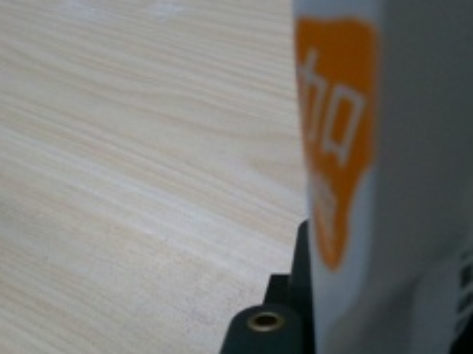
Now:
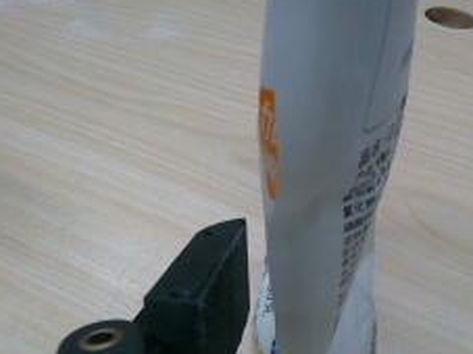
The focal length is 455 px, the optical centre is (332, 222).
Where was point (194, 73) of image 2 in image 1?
[201, 57]
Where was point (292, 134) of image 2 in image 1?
moved
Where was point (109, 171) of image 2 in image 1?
[100, 182]
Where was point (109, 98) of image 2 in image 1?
[104, 91]
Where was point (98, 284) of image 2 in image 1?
[83, 330]
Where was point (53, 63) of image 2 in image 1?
[42, 50]
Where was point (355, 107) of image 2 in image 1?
moved
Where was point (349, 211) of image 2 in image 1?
moved
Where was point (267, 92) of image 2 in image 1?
moved
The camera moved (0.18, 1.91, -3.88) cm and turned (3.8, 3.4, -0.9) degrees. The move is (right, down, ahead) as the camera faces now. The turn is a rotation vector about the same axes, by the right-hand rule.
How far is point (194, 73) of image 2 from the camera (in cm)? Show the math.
Match in image 1: (201, 57)
Lens distortion: small
Without the rotation = (201, 57) rotated by (-3.8, -3.4, 0.9) degrees = (177, 85)
Disparity in x = 177 - 194 = -17 px
Pixels from centre = 177 - 332 = -155 px
Depth = (focal length * move right - pixels from centre * move ahead) / disparity = (455 * 0.18 - (-155) * (-3.88)) / (-17) = (81.9 - 601.4) / (-17) = -519.5 / (-17) = 30.6 cm
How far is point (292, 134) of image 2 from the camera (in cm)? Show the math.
Match in image 1: it moved, so can't triangulate
Estimated depth ≈ 6.4 cm
